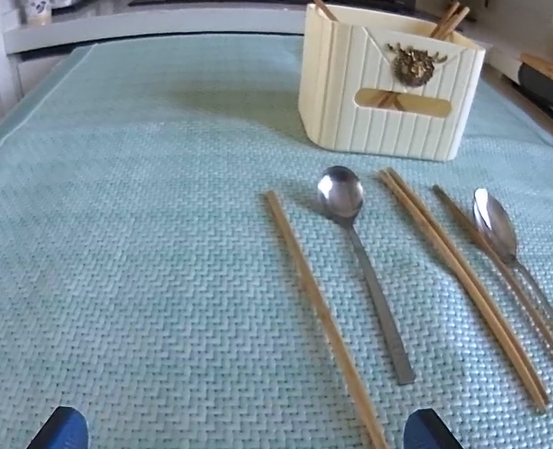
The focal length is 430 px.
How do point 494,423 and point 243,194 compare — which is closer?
point 494,423

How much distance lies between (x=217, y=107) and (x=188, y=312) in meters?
0.299

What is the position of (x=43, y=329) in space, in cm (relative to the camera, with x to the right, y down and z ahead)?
(-13.1, 5.6, 21.0)

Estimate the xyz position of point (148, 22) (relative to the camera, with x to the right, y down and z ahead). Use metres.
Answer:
(-0.232, -0.396, 0.726)

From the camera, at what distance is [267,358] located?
0.212 meters

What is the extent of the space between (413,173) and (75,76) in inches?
19.47

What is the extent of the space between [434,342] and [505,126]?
17.68 inches

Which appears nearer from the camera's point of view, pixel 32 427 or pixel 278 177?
pixel 32 427

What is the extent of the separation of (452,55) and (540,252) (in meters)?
0.186

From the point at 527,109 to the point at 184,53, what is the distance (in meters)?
0.595

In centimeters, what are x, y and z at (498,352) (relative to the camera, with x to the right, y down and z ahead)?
(13.7, 7.2, 22.6)

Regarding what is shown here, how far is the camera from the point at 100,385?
18.8cm

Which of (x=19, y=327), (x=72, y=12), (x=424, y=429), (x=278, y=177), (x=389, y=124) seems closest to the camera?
(x=424, y=429)

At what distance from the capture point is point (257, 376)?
0.201m

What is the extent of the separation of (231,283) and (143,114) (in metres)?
0.279

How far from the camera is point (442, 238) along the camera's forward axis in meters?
0.296

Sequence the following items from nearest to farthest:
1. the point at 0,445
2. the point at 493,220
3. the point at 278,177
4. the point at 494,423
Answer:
the point at 0,445, the point at 494,423, the point at 493,220, the point at 278,177

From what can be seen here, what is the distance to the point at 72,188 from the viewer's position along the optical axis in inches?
12.85

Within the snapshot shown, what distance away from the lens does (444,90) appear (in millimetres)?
363

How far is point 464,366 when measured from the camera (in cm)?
21.3

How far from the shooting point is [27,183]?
33.2cm

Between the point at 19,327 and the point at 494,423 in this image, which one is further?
the point at 19,327

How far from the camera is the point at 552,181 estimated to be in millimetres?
433
